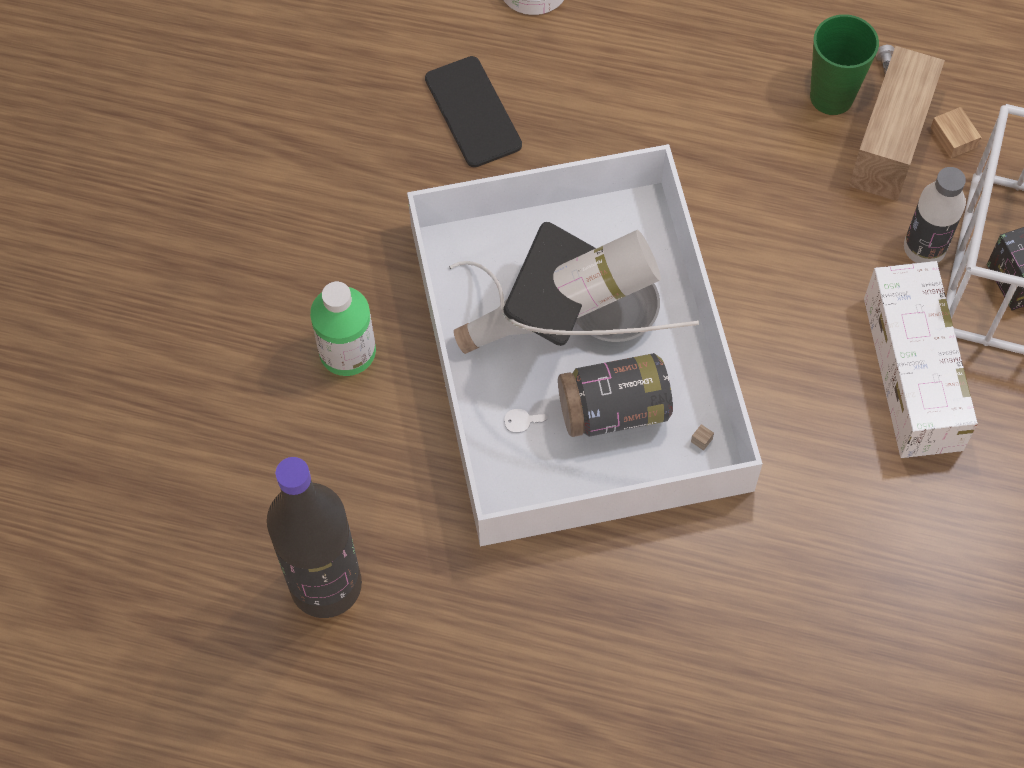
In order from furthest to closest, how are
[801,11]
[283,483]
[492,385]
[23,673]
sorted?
[801,11] > [492,385] > [23,673] > [283,483]

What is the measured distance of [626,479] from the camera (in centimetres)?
197.8

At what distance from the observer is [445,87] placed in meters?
2.191

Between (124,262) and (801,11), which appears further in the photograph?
(801,11)

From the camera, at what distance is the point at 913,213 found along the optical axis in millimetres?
2121

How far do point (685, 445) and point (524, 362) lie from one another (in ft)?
0.660

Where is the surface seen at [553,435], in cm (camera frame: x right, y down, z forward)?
(4.5, 5.6, 200.1)

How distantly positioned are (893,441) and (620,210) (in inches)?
16.12

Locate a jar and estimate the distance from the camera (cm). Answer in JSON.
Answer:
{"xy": [615, 395], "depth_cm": 194.1}

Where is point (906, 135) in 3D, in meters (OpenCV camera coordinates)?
(0.444, -0.280, 2.074)

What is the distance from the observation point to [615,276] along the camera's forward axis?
6.427ft

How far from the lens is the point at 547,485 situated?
1976 millimetres

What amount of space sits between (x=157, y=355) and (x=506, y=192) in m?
0.432

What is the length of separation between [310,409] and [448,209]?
28.0 centimetres

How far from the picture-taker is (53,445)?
78.90 inches

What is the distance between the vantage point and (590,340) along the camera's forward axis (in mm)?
2050

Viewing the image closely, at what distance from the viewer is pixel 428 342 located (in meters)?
2.054

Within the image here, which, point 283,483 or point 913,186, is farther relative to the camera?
point 913,186
